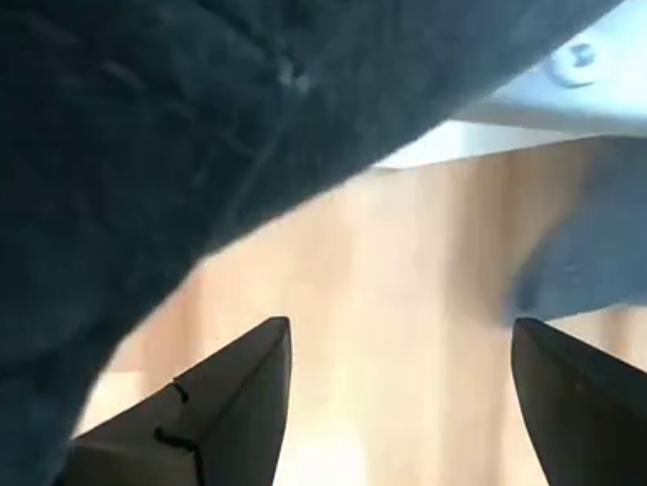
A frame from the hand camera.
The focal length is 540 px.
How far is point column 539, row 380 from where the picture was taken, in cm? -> 9.0 cm
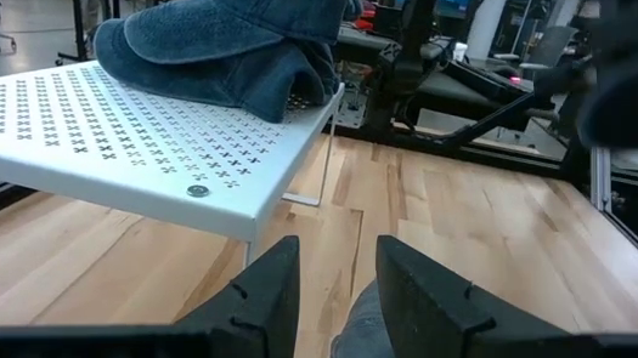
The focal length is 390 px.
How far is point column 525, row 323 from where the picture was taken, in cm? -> 6.2 cm
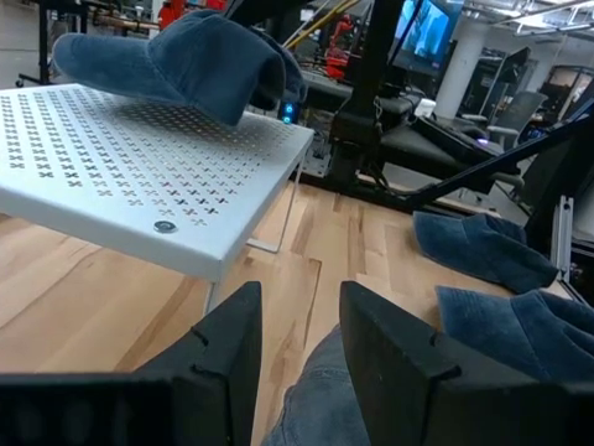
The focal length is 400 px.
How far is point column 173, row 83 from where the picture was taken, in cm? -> 29.4 cm
